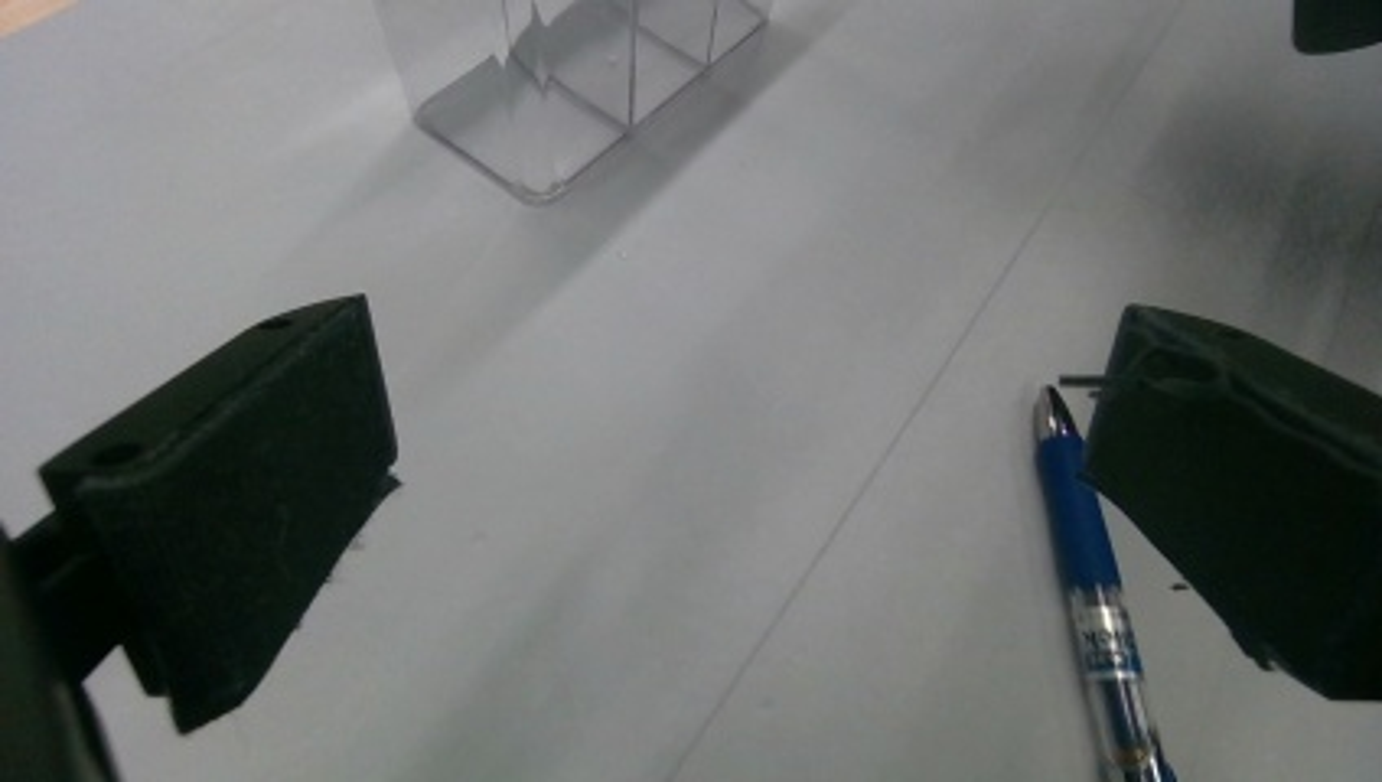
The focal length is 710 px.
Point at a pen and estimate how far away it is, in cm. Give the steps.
Location: (1106, 643)
Endpoints: (1069, 595), (1119, 582)
Size in pixels = sqrt((1119 - 1069)**2 + (595 - 582)**2) = 52 px
Physical size ~ 1.2 cm
Distance from the camera = focal length * physical size / size in pixels = 710 * 1.2 / 52 = 16.4 cm
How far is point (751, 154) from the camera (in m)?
0.232
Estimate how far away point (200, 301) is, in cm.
19.0
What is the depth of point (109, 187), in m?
0.205
